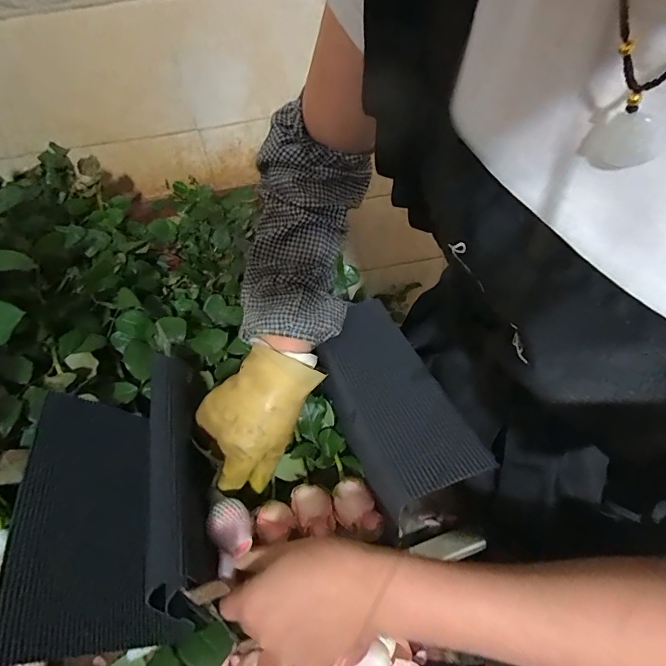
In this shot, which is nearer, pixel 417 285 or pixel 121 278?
pixel 121 278

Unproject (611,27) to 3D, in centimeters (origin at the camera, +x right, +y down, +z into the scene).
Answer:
(10.3, -11.3, 15.4)

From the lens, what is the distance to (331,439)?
0.444 m

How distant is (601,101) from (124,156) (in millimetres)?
1139

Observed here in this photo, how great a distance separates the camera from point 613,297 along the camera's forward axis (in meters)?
0.167

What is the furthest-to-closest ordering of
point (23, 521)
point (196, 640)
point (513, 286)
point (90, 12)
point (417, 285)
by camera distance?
point (417, 285) → point (90, 12) → point (196, 640) → point (23, 521) → point (513, 286)

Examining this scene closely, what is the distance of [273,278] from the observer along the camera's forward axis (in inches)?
15.02

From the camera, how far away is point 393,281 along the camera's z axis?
4.878ft

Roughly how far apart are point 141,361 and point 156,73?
2.887 feet

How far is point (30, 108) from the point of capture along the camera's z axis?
99.7 centimetres

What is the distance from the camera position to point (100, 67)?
3.196 feet

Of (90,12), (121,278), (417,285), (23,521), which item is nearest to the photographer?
(23,521)

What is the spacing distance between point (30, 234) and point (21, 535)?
0.460 meters

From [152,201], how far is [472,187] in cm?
117.5

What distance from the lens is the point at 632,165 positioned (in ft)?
0.527

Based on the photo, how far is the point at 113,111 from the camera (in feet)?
3.402

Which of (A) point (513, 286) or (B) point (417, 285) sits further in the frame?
(B) point (417, 285)

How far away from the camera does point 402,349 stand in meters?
0.395

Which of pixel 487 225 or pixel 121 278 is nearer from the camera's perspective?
pixel 487 225

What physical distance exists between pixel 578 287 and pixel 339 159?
0.270 metres

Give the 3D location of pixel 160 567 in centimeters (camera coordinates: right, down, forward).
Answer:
(-15.0, 20.4, 36.3)

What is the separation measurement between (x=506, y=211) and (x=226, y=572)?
0.336m

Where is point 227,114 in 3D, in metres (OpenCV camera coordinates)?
(-0.278, -0.574, 1.092)
